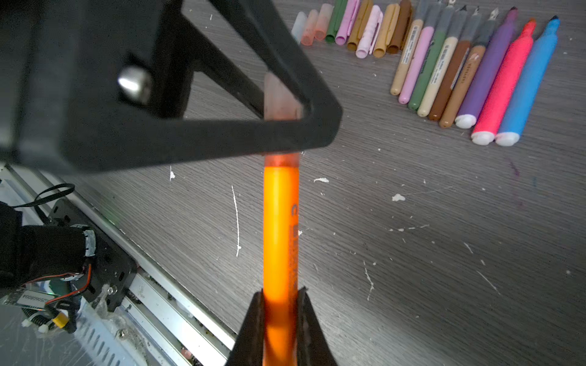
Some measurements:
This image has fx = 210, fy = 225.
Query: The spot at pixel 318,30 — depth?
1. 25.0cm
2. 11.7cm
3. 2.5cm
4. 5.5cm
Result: 1. 25.0cm
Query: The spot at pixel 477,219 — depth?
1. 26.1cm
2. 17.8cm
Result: 2. 17.8cm
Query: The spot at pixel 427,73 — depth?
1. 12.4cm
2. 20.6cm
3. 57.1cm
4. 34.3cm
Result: 2. 20.6cm
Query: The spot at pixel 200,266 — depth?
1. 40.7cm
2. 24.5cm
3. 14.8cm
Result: 2. 24.5cm
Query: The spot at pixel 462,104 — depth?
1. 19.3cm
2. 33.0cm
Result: 1. 19.3cm
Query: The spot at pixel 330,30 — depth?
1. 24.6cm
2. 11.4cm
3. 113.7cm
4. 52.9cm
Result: 1. 24.6cm
